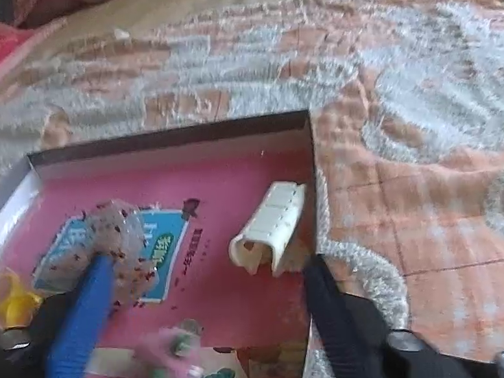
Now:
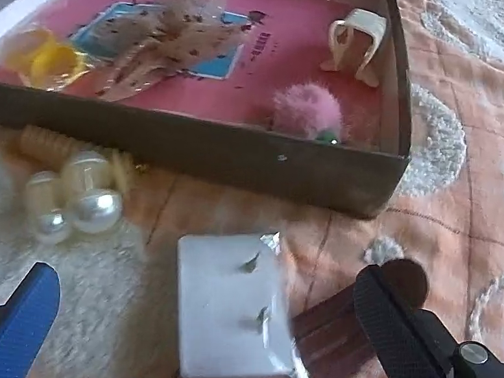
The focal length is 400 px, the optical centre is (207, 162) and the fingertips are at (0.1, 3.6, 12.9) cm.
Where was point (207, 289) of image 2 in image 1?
out of view
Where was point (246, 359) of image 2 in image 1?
out of view
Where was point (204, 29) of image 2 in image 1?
[128, 263]
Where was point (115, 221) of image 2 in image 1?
out of view
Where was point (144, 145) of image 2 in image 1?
out of view
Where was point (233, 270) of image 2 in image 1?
out of view
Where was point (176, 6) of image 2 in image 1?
[101, 243]
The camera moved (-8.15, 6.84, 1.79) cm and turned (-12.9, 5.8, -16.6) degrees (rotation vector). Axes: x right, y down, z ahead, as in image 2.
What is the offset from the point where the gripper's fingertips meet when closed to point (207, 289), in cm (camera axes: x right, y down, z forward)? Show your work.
Same point in image 1: out of view, so can't triangulate
Depth ≈ 14.8 cm
Right of the camera ≈ 0.0 cm
Down from the camera ≈ 4.9 cm
From the fingertips = (right, down, depth) − fingertips = (0.0, 4.9, 14.8) − (0.1, 3.6, 12.9) = (-0.1, 1.3, 1.9) cm
Between the fingers? maybe
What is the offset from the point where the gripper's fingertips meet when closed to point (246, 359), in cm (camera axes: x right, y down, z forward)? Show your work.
Same point in image 1: out of view, so can't triangulate
Depth ≈ 12.5 cm
Right of the camera ≈ 1.3 cm
Down from the camera ≈ 6.8 cm
From the fingertips = (right, down, depth) − fingertips = (1.3, 6.8, 12.5) − (0.1, 3.6, 12.9) = (1.2, 3.2, -0.4) cm
Between the fingers? no
